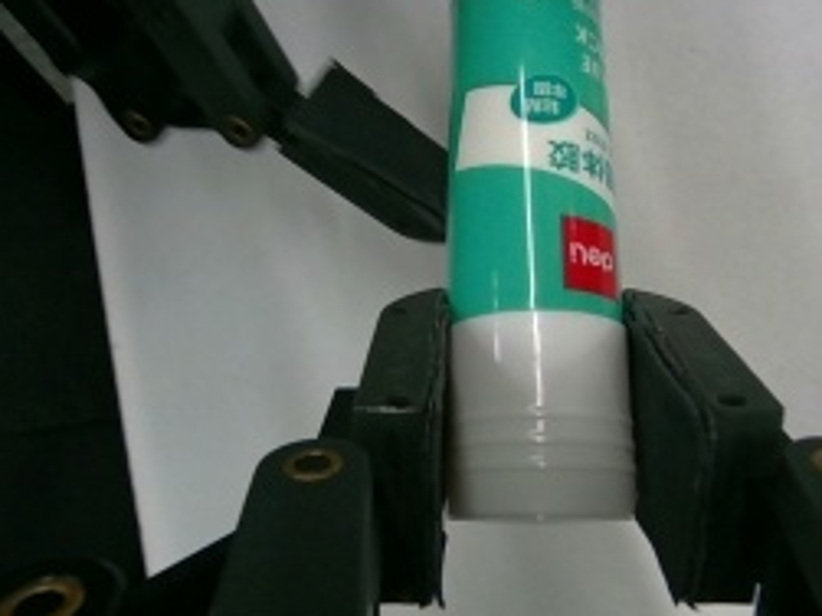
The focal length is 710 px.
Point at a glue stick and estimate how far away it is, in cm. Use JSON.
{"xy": [541, 457], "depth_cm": 7.5}
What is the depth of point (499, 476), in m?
0.08
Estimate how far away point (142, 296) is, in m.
0.20
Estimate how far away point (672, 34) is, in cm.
19.4
